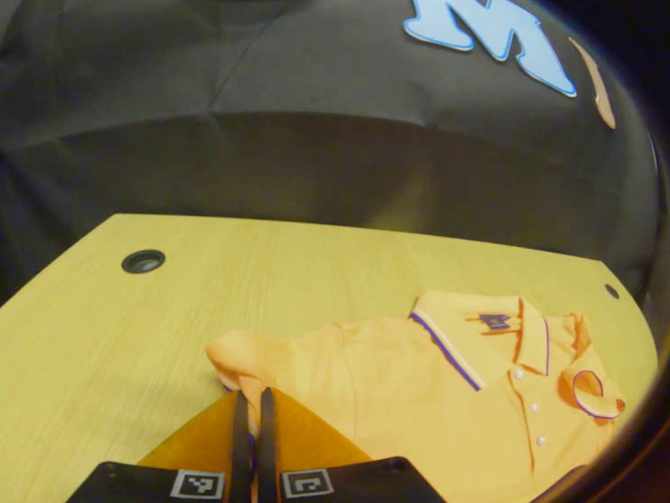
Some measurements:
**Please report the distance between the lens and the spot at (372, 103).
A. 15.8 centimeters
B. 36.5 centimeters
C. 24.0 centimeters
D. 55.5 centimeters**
B

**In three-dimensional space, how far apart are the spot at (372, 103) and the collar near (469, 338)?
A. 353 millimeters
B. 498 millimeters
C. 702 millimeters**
A

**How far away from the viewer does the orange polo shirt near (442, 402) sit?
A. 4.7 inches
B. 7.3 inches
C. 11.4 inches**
B

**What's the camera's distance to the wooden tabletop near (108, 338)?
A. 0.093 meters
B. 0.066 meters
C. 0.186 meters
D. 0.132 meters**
C

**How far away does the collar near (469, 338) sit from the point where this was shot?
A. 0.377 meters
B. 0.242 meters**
B

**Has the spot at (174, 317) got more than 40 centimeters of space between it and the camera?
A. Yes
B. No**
B

